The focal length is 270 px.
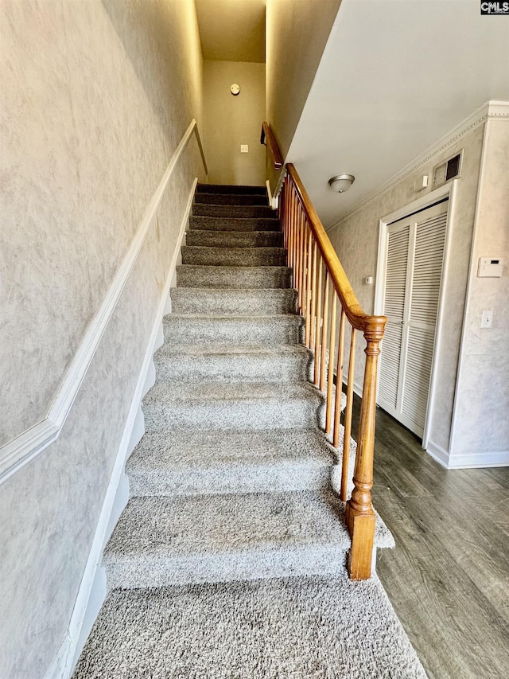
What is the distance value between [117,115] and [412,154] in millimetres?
2072

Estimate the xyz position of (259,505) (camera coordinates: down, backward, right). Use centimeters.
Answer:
(70, -116, 2)

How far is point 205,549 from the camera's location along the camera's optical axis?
0.97m

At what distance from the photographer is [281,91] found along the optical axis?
2334 millimetres

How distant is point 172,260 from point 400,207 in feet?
6.80

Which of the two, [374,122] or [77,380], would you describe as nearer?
[77,380]

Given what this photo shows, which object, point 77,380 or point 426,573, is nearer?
point 77,380

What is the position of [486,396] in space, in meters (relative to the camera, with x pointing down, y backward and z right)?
(0.39, -1.87, 1.59)

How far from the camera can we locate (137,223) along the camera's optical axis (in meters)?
1.36

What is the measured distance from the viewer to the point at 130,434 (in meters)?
1.22

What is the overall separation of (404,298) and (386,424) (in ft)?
3.88

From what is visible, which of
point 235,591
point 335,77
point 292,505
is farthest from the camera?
point 335,77

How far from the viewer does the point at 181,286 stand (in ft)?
7.15

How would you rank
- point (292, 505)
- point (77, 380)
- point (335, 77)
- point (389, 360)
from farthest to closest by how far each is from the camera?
point (389, 360), point (335, 77), point (292, 505), point (77, 380)

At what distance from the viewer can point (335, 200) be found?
119 inches

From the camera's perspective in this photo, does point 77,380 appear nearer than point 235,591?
Yes

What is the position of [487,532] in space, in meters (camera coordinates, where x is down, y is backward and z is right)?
(0.99, -1.39, 1.19)

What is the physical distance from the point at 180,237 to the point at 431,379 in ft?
7.60

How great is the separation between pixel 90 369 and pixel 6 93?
0.71m

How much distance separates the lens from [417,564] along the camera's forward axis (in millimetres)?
1213

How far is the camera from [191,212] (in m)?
2.88

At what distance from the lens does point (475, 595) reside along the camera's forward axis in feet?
3.58

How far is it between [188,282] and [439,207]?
1.99 metres
